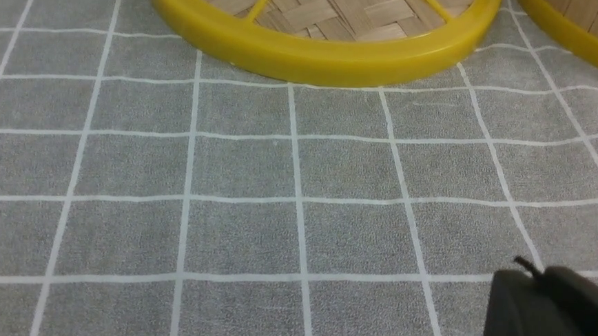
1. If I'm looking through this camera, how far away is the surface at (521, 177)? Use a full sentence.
The surface at (521, 177) appears at a camera distance of 28.1 centimeters.
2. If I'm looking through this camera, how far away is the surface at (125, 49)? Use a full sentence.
The surface at (125, 49) appears at a camera distance of 31.4 centimeters.
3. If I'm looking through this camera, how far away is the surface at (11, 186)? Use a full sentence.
The surface at (11, 186) appears at a camera distance of 24.5 centimeters.
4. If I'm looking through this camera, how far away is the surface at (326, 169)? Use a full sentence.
The surface at (326, 169) appears at a camera distance of 27.1 centimeters.
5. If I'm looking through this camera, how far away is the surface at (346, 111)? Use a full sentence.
The surface at (346, 111) appears at a camera distance of 30.0 centimeters.
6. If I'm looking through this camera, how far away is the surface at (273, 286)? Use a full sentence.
The surface at (273, 286) appears at a camera distance of 22.7 centimeters.
